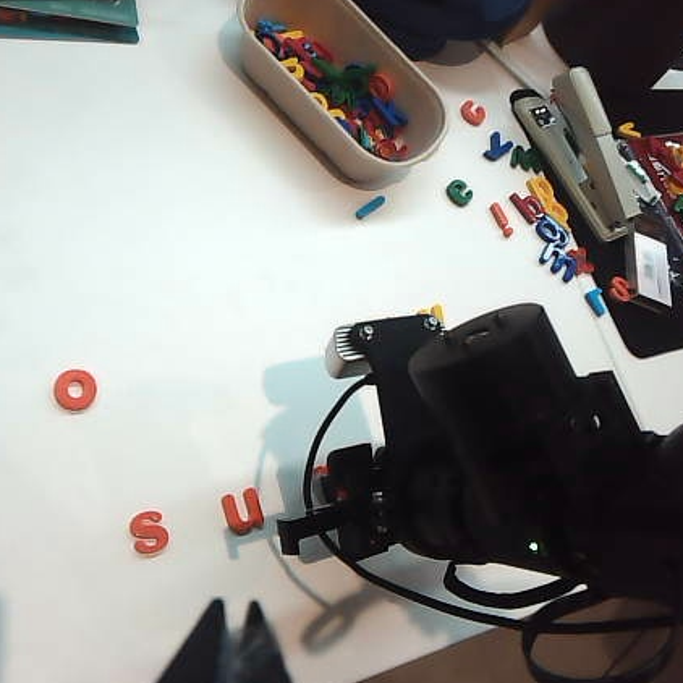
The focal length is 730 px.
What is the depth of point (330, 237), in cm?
56.8
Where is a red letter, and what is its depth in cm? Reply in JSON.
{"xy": [146, 526], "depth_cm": 42.6}
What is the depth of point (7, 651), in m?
0.379
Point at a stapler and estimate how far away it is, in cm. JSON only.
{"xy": [570, 130], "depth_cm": 69.5}
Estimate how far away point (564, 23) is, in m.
0.757
